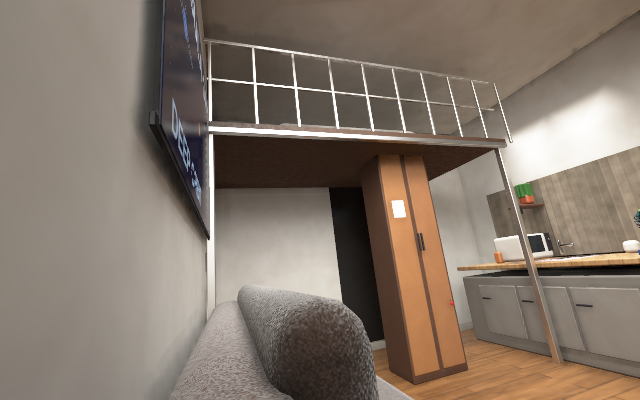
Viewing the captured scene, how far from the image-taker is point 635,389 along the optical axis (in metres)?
2.006

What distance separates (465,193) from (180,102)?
16.021 feet

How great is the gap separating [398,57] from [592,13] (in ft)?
6.008

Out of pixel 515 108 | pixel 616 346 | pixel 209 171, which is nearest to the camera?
pixel 209 171

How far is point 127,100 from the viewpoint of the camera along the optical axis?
0.456 m

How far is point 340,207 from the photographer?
4060 mm

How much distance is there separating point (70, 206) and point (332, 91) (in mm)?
2487

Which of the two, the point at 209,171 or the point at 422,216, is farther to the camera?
the point at 422,216

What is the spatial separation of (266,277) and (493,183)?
141.60 inches

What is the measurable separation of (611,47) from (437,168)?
2050mm

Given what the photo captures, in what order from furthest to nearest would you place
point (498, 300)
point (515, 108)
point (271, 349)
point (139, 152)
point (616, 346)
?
point (515, 108)
point (498, 300)
point (616, 346)
point (139, 152)
point (271, 349)

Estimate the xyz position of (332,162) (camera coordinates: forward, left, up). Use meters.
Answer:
(3.055, -0.138, 0.413)

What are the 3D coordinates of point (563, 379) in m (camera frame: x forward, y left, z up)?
(2.269, -1.990, -1.467)

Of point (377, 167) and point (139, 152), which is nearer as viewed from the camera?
point (139, 152)

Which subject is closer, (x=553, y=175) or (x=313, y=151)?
(x=313, y=151)

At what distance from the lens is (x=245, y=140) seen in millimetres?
2350

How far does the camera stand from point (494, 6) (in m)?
2.481

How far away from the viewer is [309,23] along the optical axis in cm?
244.6

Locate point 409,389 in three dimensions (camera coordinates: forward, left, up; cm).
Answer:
(239.1, -77.1, -163.2)

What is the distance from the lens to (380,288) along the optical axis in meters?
2.953

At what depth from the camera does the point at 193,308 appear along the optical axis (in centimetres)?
123.1

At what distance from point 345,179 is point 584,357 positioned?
2.888 meters

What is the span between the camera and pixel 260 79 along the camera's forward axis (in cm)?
307.6
